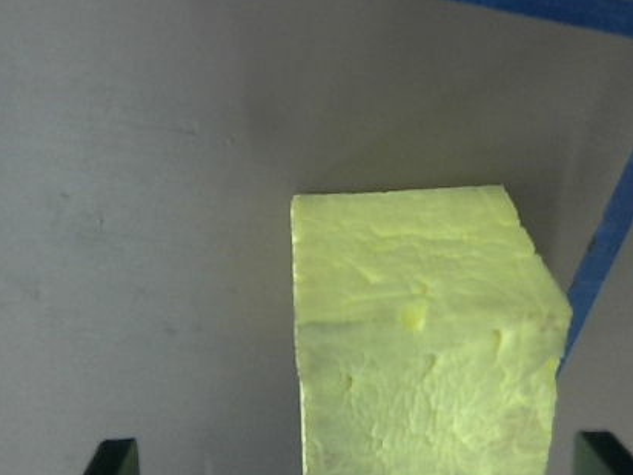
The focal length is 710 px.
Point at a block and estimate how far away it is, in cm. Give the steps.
Position in the image: (432, 314)
Edges: (295, 352), (564, 338)
Apparent size = √((564 − 295)² + (352 − 338)²) = 269 px
Actual size ≈ 5.7 cm
Depth = focal length × actual size / apparent size = 710 × 5.7 / 269 = 15.0 cm
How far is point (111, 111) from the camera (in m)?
0.191
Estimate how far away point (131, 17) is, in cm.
18.0
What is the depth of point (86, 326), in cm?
22.3
